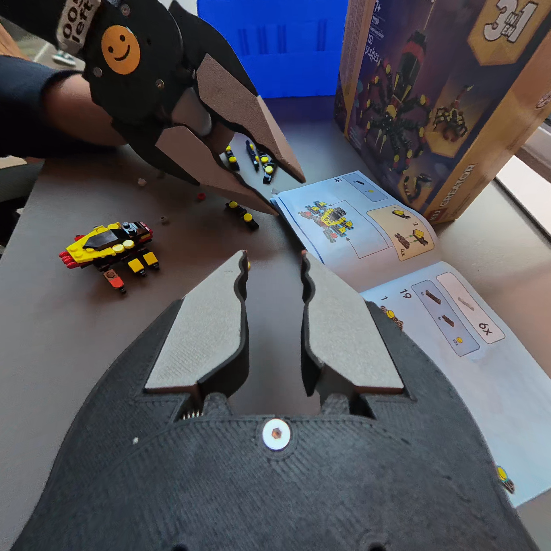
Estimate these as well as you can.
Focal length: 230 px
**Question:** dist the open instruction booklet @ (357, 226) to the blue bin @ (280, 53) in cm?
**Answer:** 26.1 centimeters

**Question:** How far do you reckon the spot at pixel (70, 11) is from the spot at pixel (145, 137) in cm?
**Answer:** 6.2 centimeters

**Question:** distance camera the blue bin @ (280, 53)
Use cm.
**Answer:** 28.7 centimeters

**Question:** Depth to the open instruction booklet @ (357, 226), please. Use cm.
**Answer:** 19.0 centimeters

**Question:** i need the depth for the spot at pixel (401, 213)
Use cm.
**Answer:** 19.6 centimeters

